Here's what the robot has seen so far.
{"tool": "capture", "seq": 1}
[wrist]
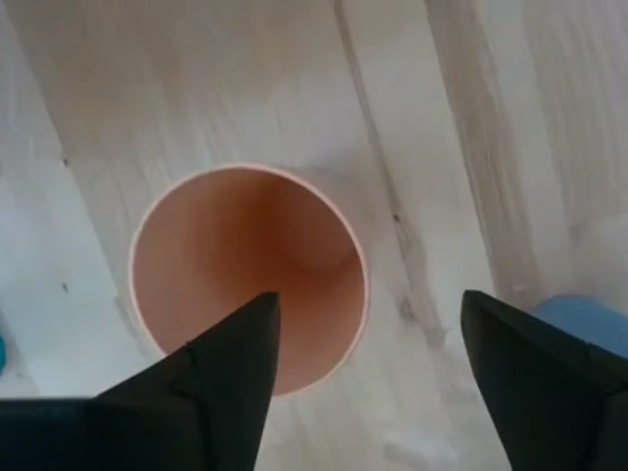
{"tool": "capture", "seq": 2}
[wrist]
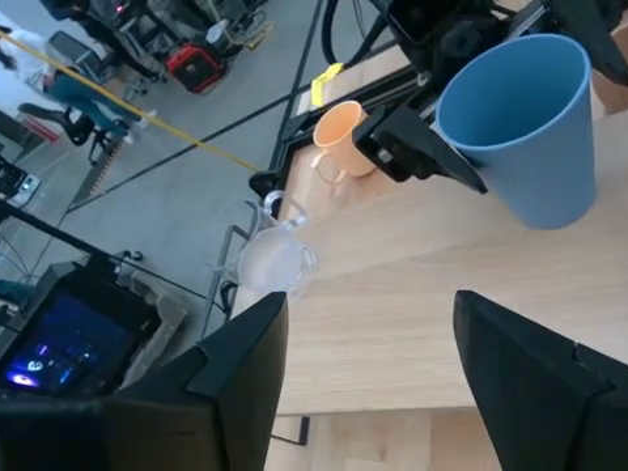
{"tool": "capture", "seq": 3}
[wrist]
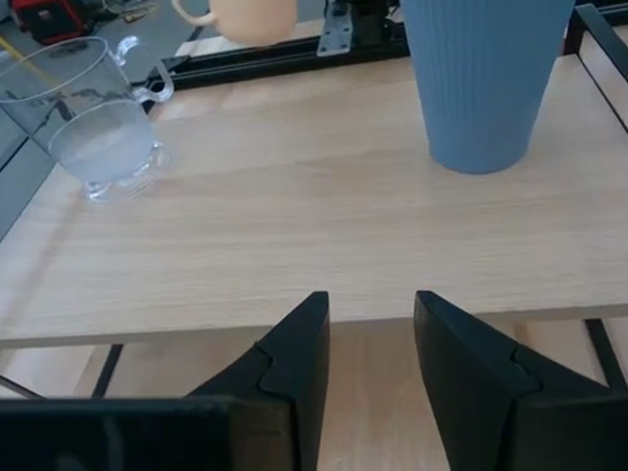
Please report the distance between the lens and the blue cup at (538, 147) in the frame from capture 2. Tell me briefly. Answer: 20.5 centimetres from the camera.
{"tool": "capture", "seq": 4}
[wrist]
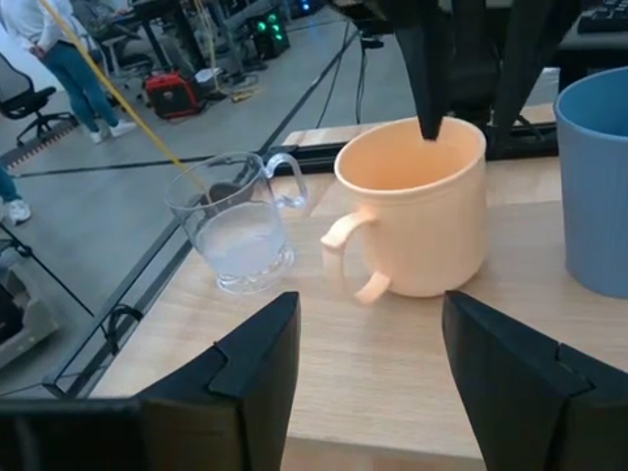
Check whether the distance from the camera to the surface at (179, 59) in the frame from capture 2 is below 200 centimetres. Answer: Nope.
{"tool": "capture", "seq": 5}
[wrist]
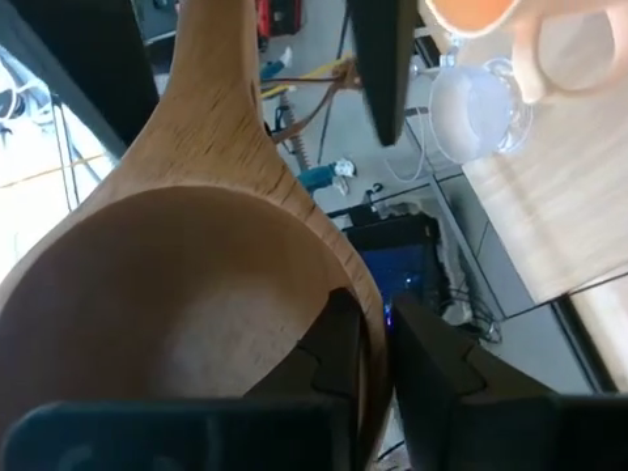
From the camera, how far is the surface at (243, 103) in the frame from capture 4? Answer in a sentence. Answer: The camera is 382.1 centimetres from the surface at (243, 103) in the frame from capture 4.
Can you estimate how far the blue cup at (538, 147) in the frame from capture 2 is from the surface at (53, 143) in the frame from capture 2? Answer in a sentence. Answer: I'd say 579.9 centimetres.
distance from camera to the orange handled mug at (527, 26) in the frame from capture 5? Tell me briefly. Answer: Estimated at 15.8 centimetres.
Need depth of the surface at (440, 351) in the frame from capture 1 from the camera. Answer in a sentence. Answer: I'd estimate 25.6 centimetres.
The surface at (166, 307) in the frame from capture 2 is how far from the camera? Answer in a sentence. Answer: I'd say 218.6 centimetres.
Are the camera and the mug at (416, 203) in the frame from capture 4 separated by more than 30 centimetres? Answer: Nope.
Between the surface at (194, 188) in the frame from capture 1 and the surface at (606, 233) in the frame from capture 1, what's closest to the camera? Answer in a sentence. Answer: The surface at (194, 188) in the frame from capture 1 sits closer.
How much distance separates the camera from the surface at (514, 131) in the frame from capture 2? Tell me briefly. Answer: 26.5 centimetres.
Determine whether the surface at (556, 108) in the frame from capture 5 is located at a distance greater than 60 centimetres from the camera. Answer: Nope.
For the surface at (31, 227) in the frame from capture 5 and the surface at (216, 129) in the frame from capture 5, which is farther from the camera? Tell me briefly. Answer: The surface at (31, 227) in the frame from capture 5.
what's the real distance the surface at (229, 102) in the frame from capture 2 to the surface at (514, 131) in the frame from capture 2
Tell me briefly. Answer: Around 352.6 centimetres, point to point.
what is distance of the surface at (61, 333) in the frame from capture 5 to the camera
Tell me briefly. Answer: Depth: 10.6 centimetres.
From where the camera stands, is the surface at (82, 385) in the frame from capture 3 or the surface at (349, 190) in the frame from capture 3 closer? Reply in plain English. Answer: Should be the surface at (349, 190) in the frame from capture 3.
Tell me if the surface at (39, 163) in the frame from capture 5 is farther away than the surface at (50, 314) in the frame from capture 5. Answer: Yep.
